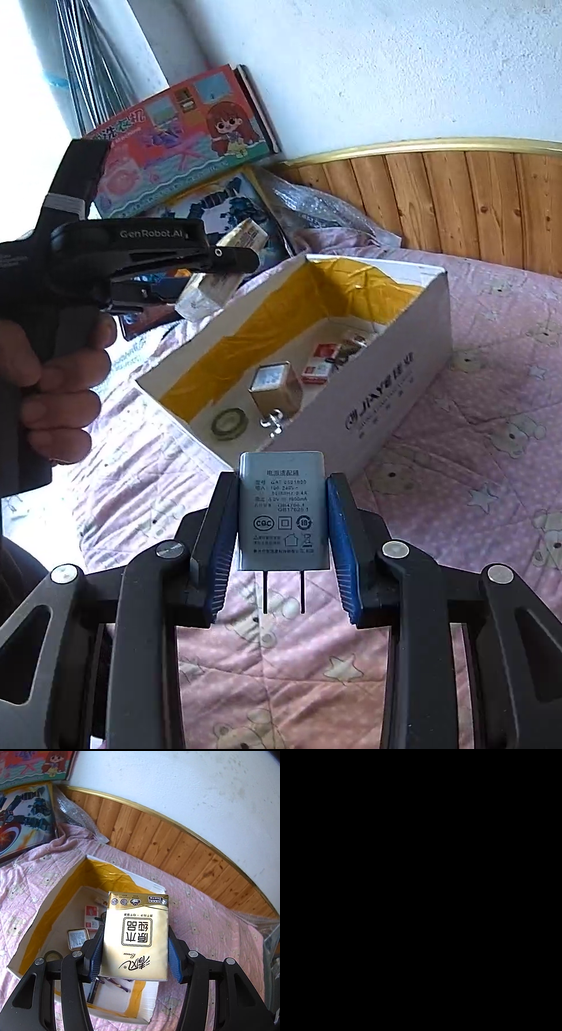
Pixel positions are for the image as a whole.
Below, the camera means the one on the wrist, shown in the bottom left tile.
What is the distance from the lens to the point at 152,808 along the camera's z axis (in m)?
0.467

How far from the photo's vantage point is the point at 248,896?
0.586 metres

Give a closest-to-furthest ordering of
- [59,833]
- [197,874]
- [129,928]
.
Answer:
[129,928], [59,833], [197,874]

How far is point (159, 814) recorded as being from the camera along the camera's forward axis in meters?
0.474

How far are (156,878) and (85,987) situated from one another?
1.566ft

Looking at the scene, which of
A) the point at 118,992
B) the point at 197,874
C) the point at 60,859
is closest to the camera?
the point at 118,992

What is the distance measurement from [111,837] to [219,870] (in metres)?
0.541

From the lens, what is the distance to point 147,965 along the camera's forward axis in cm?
8.9

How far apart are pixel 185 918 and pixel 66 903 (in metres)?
0.407

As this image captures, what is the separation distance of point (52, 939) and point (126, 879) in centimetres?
24.2

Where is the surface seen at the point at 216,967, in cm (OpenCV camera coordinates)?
(5.0, 4.9, 6.4)

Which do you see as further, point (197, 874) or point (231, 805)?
point (197, 874)

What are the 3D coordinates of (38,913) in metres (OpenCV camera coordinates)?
(-0.170, 0.038, 0.175)

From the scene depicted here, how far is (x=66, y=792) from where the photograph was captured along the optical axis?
1.474ft

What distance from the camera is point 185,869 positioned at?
605 mm

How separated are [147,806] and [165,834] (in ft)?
0.480

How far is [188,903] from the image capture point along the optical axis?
1.777ft

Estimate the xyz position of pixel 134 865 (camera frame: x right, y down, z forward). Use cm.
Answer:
(-2.3, -10.9, 56.4)

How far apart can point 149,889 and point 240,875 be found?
0.525 metres

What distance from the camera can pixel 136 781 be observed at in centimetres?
40.0

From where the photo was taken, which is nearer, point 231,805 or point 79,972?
point 79,972

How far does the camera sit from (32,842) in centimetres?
35.5

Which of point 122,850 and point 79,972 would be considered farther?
point 122,850
